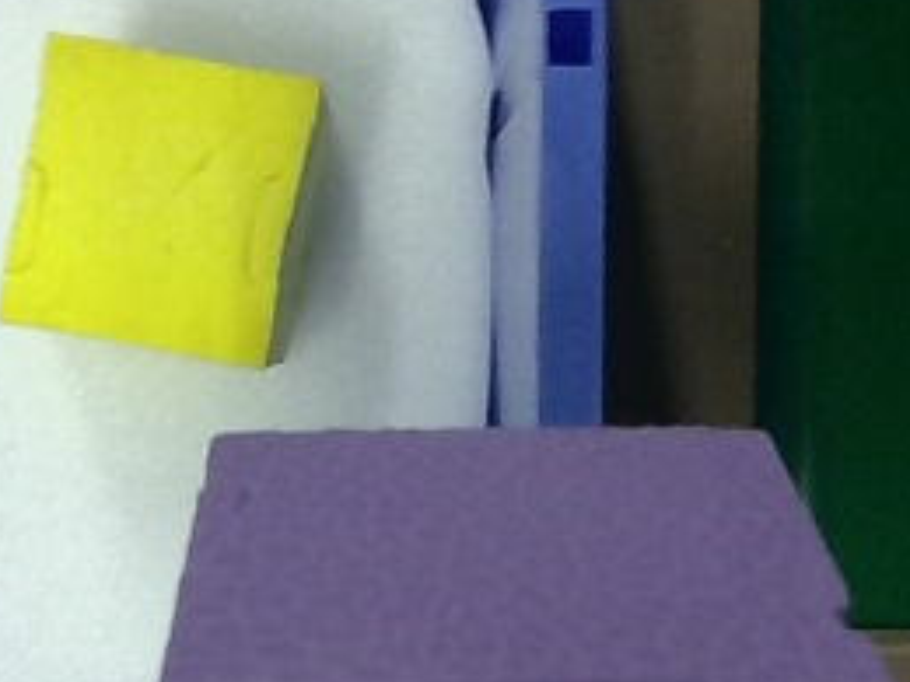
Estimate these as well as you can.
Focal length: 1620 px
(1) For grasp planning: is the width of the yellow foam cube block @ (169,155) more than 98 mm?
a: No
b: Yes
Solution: a
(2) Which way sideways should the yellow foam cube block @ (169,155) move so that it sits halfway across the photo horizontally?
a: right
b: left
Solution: a
